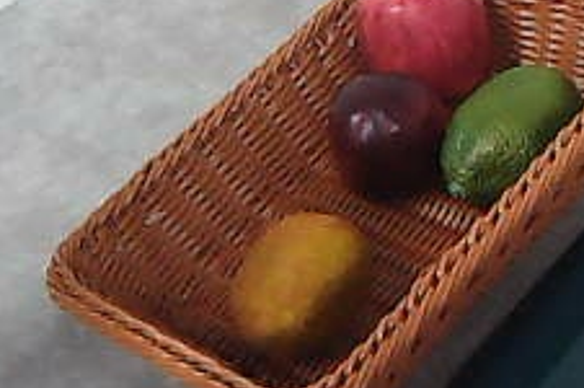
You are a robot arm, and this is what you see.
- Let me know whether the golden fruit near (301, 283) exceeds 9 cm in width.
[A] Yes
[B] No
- B
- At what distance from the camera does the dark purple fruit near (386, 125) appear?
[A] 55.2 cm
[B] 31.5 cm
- A
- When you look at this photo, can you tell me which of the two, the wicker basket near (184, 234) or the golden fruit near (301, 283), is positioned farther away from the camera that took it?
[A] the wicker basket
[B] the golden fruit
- A
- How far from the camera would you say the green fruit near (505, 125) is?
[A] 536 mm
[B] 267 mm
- A
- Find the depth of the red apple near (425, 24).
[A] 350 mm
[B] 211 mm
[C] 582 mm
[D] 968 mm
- C
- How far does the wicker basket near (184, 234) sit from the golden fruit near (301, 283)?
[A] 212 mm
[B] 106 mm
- B
